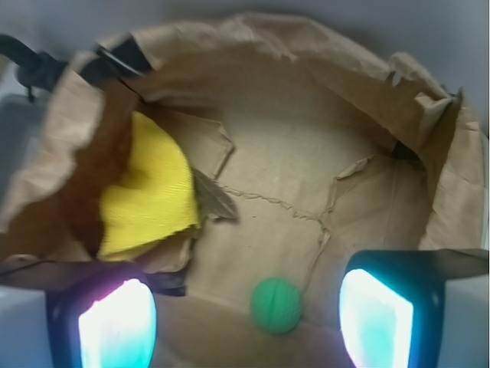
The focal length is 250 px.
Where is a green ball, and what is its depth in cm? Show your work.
Location: (277, 305)
Endpoints: (276, 277), (276, 333)
Span in pixels = 333 − 277 = 56 px
Actual span ≈ 4.0 cm
Depth = focal length × actual span ÷ span in pixels = 250 × 4.0 ÷ 56 = 17.9 cm
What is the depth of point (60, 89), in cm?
14.0
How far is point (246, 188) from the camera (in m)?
0.231
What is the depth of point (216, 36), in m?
0.169
